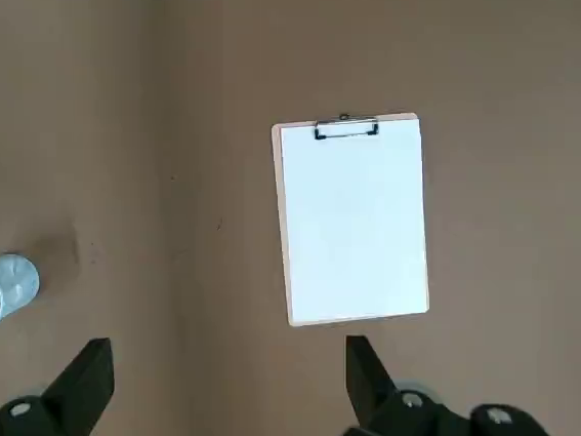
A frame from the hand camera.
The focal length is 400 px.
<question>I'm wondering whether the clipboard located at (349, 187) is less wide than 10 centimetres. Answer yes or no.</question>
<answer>No</answer>
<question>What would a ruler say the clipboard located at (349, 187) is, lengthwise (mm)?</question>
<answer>Approximately 314 millimetres</answer>
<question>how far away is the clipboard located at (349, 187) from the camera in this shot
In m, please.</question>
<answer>Approximately 0.598 metres</answer>
